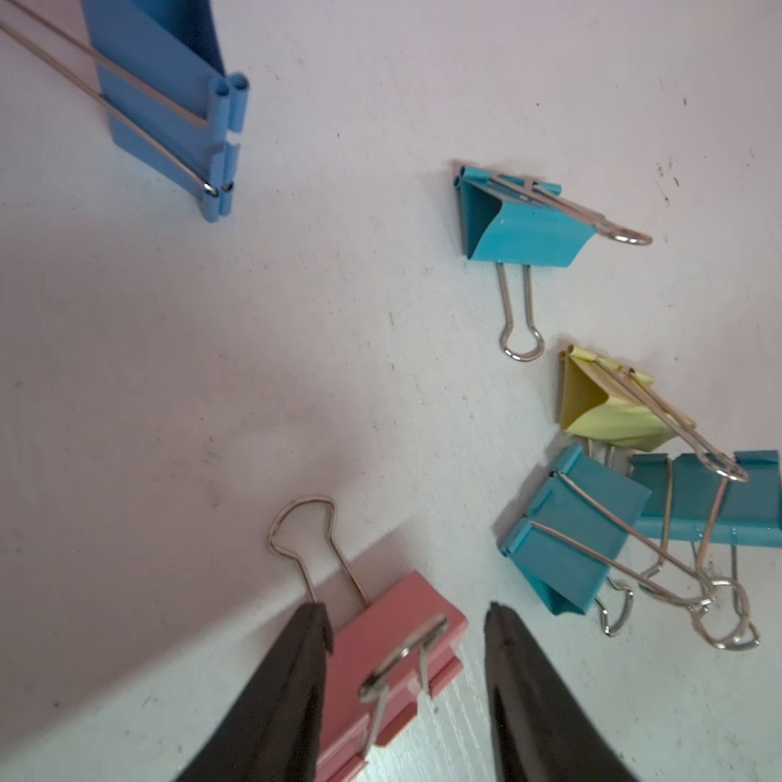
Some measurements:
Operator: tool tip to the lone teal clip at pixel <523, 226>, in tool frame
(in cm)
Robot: 4.4 cm to the right, 6.4 cm up, 10.1 cm forward
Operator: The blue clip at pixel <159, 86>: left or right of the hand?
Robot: left
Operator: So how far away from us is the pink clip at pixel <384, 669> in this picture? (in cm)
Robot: 10.8 cm
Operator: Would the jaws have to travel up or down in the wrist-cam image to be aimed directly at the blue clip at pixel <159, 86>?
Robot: up
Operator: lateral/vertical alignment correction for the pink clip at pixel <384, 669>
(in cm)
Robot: 0.4 cm to the left, 2.0 cm down
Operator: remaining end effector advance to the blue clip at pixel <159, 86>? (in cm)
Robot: 4.7 cm
